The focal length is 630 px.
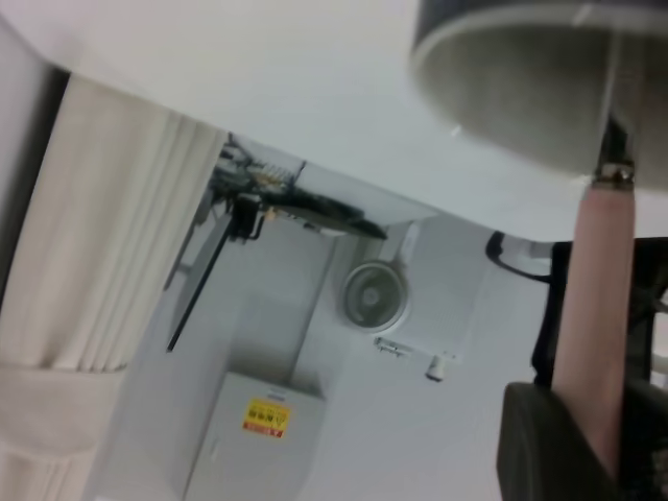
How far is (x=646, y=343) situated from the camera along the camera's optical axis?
7.969ft

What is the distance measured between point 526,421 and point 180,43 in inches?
16.95

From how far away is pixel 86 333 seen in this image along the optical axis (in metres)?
0.754

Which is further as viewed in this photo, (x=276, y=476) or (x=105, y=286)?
(x=276, y=476)

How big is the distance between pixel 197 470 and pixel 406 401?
42.93 inches

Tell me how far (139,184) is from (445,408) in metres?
2.773

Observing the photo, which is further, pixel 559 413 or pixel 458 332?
pixel 458 332

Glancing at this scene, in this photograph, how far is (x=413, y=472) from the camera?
326.2cm

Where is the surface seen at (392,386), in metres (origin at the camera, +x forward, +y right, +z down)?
(3.217, 0.325, 0.661)

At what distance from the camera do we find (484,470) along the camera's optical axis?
3.291m

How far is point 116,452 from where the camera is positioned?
3118 millimetres

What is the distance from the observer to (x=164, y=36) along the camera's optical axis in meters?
0.464

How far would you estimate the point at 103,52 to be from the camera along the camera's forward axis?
56.5 cm

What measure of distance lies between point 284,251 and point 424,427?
3.772 feet

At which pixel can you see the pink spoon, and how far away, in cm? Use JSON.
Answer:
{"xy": [595, 314], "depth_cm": 12.1}

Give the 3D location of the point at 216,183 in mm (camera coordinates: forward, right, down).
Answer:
(1909, -337, -220)

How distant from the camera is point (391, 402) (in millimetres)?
3223

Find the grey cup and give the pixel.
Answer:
[511,85]

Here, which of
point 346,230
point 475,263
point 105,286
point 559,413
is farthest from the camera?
point 475,263
